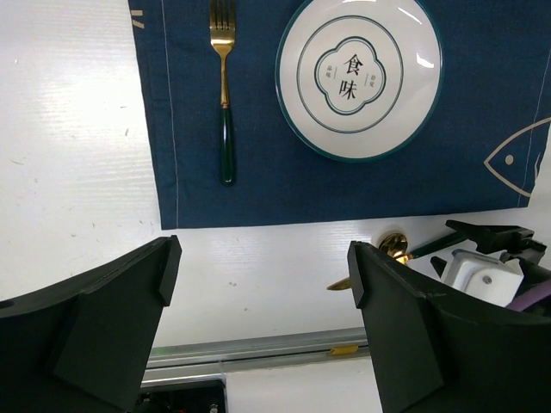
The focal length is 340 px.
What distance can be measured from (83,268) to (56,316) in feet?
1.20

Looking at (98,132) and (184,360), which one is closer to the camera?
(98,132)

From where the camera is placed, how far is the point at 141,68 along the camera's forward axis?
0.33 metres

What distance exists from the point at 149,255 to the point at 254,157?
0.854ft

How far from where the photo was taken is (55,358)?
73 millimetres

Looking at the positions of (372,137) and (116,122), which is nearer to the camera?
(116,122)

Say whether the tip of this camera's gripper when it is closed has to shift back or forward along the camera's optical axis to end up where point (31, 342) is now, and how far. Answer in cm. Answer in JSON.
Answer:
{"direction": "back", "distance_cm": 8.4}

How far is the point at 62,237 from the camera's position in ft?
1.23

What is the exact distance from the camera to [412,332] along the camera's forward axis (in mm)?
86

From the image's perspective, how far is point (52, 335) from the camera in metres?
0.07

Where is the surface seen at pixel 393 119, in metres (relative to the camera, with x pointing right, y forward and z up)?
(0.132, 0.374, 0.101)

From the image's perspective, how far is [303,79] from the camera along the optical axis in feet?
1.15

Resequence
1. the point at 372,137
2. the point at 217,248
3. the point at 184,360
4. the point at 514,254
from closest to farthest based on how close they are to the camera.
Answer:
the point at 514,254 → the point at 372,137 → the point at 217,248 → the point at 184,360

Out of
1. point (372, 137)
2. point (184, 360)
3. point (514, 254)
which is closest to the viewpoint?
point (514, 254)

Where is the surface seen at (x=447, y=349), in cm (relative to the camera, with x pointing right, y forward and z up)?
(3.5, 6.9, -2.9)

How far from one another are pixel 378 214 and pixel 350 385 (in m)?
0.26

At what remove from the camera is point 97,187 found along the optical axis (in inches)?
14.33

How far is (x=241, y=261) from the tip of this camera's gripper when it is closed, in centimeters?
26.8

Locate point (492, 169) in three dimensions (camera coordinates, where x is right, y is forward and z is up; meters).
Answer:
(0.266, 0.411, 0.050)

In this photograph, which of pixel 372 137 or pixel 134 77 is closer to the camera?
pixel 134 77

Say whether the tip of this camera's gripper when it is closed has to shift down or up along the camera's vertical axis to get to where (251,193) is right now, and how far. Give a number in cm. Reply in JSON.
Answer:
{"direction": "up", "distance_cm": 3.5}

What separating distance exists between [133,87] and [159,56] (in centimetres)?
4.1

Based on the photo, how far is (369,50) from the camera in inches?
13.82

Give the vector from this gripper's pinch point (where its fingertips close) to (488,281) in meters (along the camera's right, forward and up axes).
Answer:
(0.168, 0.105, -0.038)

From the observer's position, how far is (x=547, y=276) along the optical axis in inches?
11.58

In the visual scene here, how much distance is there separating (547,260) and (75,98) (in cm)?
62.2

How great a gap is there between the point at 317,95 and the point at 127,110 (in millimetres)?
197
